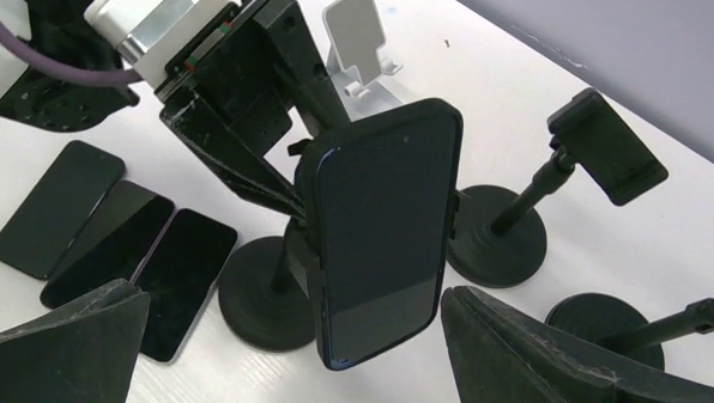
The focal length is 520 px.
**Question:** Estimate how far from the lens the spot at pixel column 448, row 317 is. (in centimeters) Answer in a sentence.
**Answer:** The distance between the lens and the spot at pixel column 448, row 317 is 15.0 cm.

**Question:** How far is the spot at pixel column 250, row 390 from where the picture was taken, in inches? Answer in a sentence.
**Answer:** The camera sees the spot at pixel column 250, row 390 at a depth of 17.6 in.

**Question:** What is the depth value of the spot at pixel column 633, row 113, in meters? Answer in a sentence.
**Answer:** Seen from the camera, the spot at pixel column 633, row 113 lies at a depth of 0.664 m.

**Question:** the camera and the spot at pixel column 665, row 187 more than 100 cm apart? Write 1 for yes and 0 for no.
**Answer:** 0

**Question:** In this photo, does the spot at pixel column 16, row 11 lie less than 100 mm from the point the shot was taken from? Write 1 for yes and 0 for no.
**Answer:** 0

